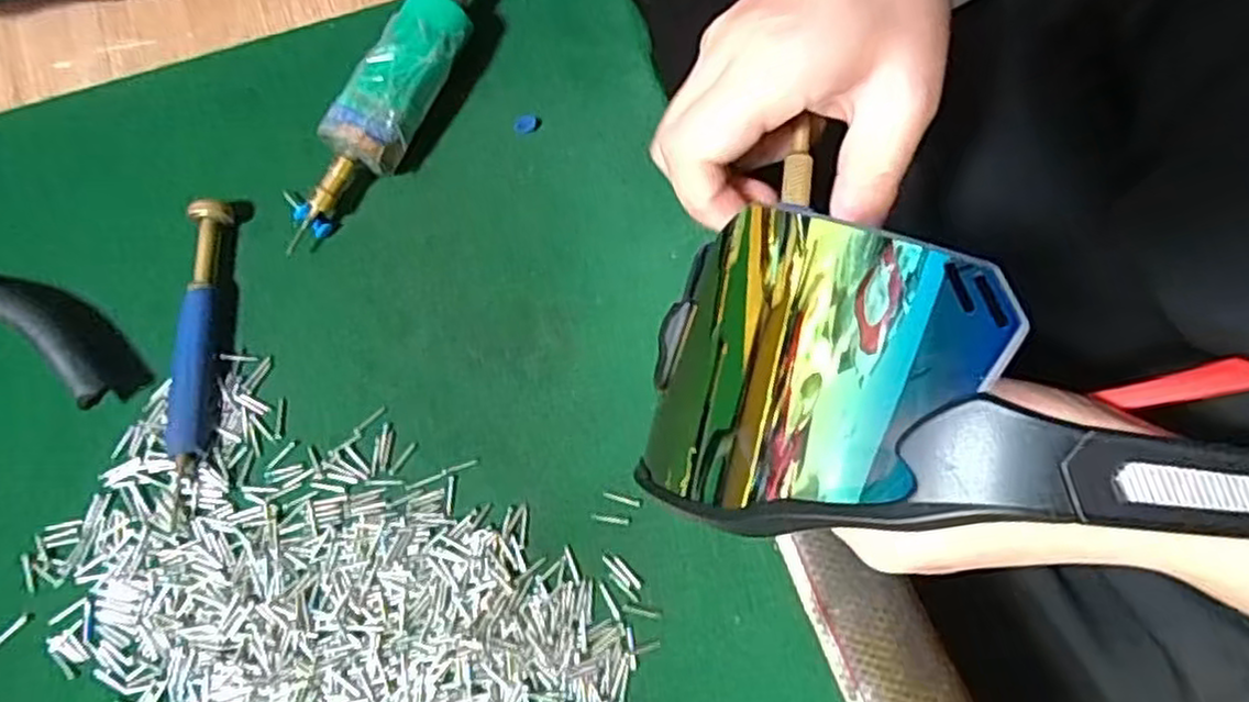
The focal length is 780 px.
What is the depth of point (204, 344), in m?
0.253
